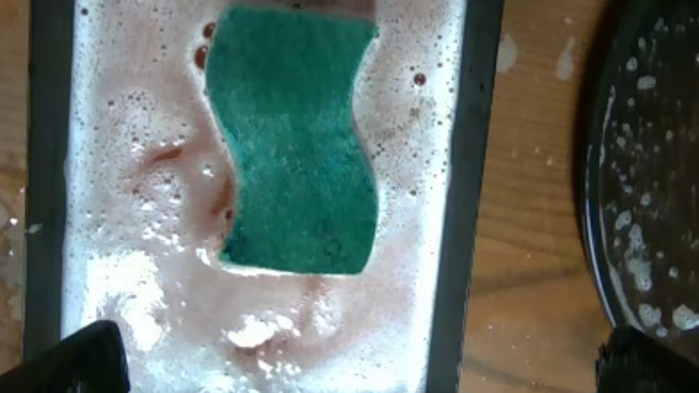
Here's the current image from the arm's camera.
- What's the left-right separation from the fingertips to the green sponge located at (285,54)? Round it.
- It comes to 3 cm left.
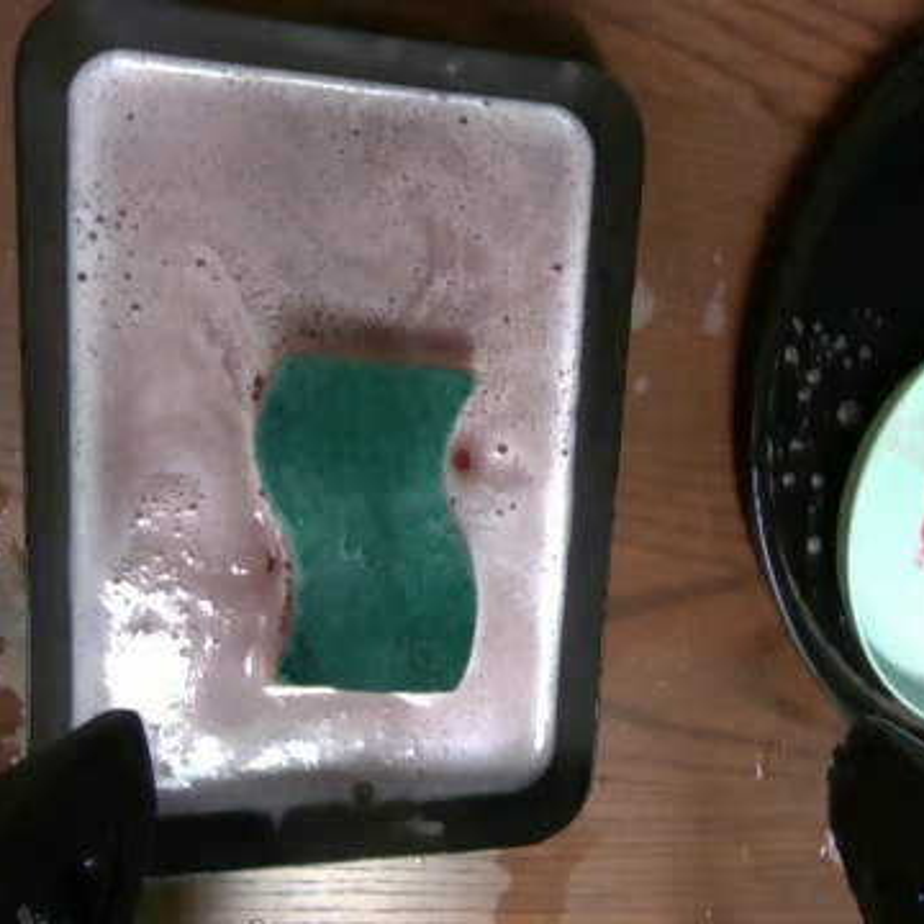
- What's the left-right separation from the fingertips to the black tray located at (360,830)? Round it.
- It comes to 5 cm left.
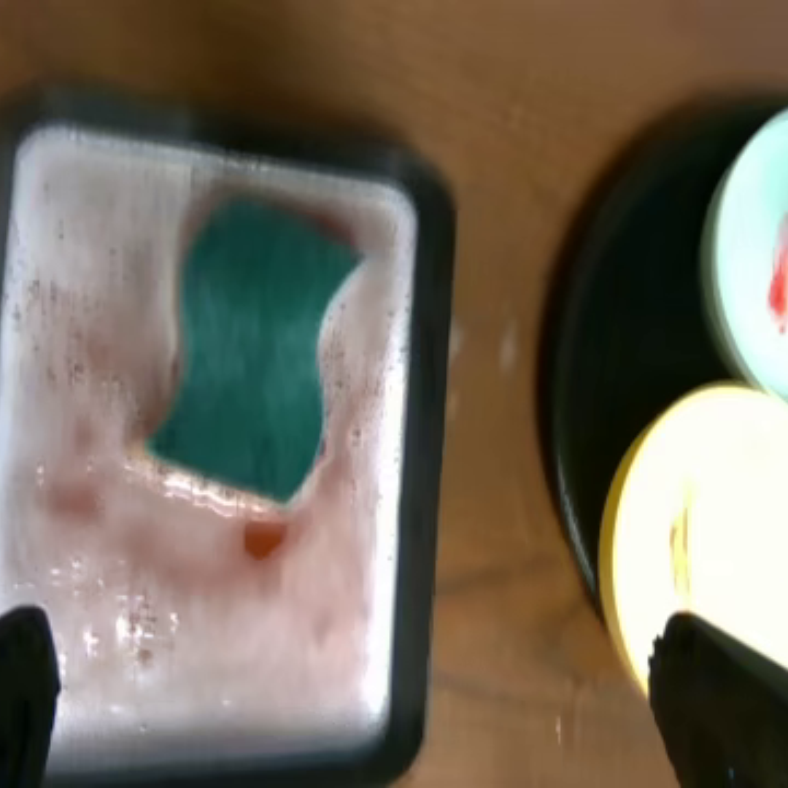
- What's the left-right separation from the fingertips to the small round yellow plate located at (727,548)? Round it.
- It comes to 21 cm right.
